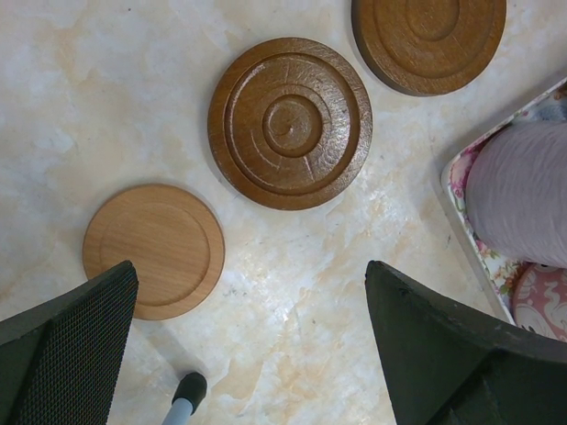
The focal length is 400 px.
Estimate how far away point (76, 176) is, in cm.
24.7
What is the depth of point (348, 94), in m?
0.263
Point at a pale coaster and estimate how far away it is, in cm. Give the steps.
Location: (153, 249)
Opposite edges: (103, 205), (210, 293)
Apparent size = √((210 - 103)² + (293 - 205)²) = 139 px
Actual size ≈ 9.0 cm
Depth = focal length · actual size / apparent size = 400 · 9.0 / 139 = 25.9 cm
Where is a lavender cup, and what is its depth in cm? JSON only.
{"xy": [552, 197], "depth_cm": 22.8}
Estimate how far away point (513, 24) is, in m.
0.286
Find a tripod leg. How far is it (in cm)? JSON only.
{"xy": [185, 395], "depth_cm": 25.7}
